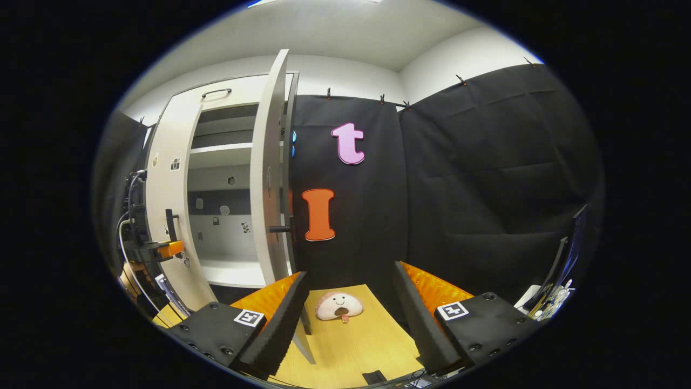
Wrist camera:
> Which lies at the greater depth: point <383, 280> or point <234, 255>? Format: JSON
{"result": "point <383, 280>"}
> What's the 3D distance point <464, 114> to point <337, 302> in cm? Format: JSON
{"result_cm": 37.8}
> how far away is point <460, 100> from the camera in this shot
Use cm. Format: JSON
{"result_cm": 20.7}
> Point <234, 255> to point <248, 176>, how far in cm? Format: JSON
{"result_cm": 11.6}
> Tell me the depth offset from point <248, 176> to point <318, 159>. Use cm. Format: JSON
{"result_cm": 8.3}
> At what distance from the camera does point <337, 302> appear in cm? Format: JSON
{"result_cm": 18.1}
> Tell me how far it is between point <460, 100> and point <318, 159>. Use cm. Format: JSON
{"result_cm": 28.4}
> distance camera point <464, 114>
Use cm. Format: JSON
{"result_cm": 20.8}
